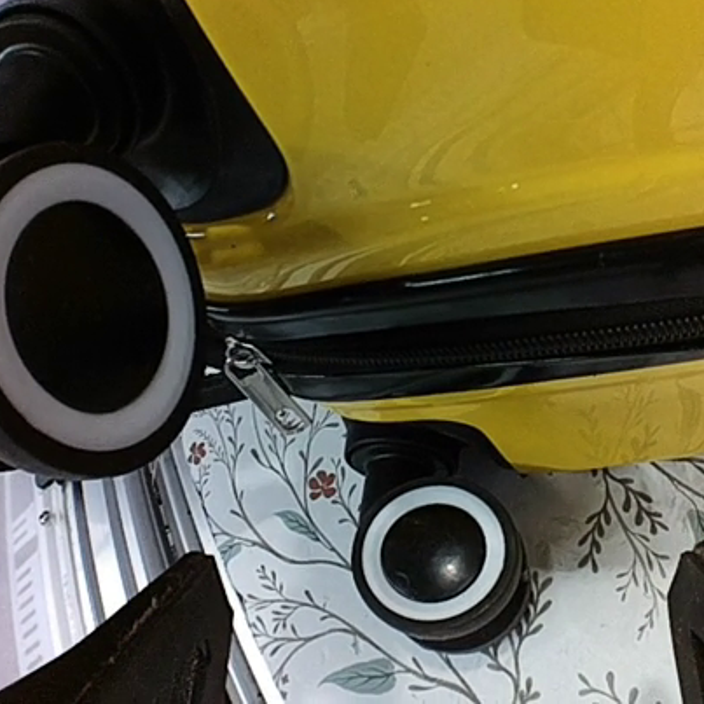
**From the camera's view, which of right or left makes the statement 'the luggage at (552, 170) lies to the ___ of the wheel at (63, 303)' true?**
Right.

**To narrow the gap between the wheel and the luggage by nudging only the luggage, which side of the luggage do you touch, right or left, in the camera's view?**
Right.

